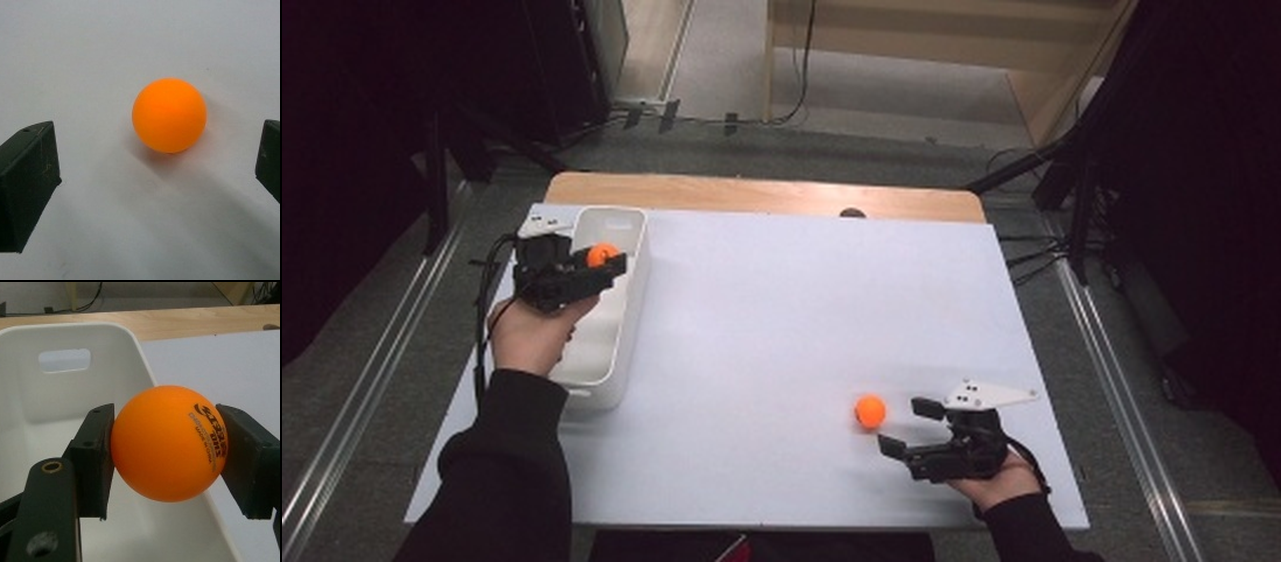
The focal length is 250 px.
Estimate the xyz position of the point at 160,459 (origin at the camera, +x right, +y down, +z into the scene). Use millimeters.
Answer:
(6, 12, 80)

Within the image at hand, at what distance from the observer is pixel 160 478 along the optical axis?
0.081 meters

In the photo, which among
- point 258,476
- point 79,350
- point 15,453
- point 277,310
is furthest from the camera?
point 277,310

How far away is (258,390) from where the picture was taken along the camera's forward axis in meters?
0.324

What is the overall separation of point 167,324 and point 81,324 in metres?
0.261

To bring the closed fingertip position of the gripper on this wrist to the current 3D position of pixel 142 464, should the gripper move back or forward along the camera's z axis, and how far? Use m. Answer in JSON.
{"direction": "back", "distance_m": 0.030}

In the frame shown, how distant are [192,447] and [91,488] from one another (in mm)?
34

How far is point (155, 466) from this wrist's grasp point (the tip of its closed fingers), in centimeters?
3.3

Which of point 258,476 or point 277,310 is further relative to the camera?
point 277,310

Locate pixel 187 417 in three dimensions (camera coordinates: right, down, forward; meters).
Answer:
(0.016, -0.001, 0.083)

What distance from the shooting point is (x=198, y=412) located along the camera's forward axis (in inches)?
3.38

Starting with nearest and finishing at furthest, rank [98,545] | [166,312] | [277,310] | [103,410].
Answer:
[103,410]
[98,545]
[166,312]
[277,310]

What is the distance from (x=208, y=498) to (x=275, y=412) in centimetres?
23.1

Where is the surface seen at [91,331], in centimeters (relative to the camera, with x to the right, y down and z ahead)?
(-3.7, -6.9, 19.1)

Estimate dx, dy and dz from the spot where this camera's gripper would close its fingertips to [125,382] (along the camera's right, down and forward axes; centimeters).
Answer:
(-2.2, -4.0, 10.3)

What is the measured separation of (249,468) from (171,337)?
352 mm

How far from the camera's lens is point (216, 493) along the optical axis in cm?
23.2

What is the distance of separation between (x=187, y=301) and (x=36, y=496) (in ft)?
6.434

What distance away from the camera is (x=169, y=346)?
1.142 ft

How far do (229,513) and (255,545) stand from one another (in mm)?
31

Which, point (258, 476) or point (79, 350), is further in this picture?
point (79, 350)

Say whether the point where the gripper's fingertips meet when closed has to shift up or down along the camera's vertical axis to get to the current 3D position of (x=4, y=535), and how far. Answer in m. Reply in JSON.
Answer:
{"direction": "down", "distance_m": 0.022}

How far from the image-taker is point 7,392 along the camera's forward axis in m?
0.185

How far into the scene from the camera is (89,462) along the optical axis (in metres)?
0.076

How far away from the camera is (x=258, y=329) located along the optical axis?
44.9cm

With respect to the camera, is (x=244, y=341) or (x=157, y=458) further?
(x=244, y=341)

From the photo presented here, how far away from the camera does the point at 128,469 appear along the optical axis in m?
0.085
